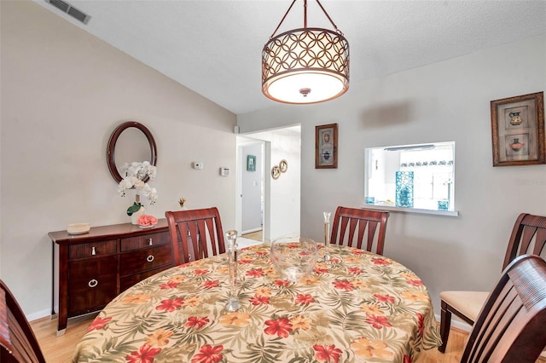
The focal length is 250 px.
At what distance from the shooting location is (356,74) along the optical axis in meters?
2.60

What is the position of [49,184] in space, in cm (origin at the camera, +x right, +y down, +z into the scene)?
(-207, 3, 233)

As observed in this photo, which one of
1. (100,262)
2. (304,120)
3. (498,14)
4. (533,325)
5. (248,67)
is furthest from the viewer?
(304,120)

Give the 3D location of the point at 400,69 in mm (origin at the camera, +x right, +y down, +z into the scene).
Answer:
(1237, -1088, 2426)

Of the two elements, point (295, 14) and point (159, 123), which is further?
point (159, 123)

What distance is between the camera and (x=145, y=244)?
8.16 feet

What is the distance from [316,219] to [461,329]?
1633mm

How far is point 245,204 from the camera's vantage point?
5582 millimetres

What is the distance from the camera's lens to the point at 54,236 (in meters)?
2.16

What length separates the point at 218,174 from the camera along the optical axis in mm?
3803

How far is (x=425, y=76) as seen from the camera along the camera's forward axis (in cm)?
232

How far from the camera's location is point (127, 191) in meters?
2.82

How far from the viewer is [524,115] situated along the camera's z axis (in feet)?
6.15

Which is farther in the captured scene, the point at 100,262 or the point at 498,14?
the point at 100,262

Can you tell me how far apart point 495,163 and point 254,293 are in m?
2.14

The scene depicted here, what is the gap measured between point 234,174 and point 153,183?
128 centimetres

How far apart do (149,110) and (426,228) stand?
3.27 meters

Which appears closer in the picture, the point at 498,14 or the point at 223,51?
the point at 498,14

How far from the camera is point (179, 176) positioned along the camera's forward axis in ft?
10.9

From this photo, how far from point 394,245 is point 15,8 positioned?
4.05m

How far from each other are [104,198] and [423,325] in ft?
9.67

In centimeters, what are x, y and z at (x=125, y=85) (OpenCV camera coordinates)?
(-165, -108, 281)

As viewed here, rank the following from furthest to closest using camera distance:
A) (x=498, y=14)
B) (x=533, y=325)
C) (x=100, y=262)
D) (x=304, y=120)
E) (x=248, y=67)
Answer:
(x=304, y=120), (x=248, y=67), (x=100, y=262), (x=498, y=14), (x=533, y=325)
